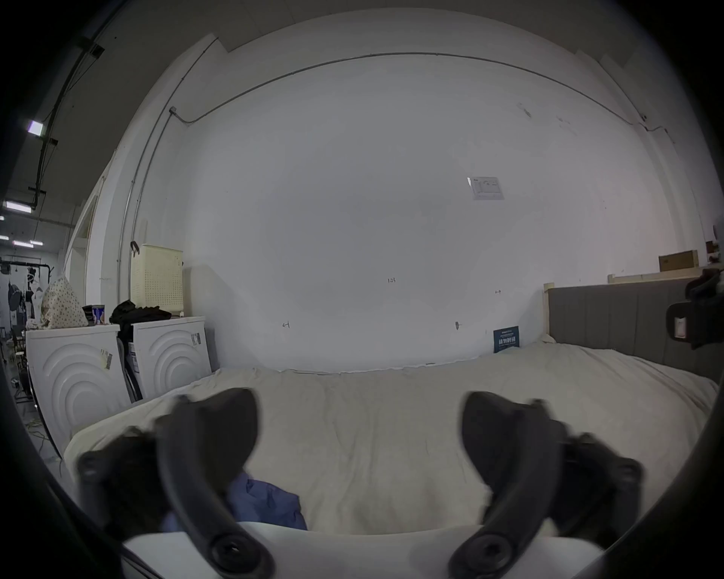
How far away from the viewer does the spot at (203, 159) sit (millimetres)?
1404 mm
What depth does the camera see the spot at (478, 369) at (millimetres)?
821 mm
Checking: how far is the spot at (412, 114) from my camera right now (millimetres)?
1164 mm
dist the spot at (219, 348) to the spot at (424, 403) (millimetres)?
1401 mm
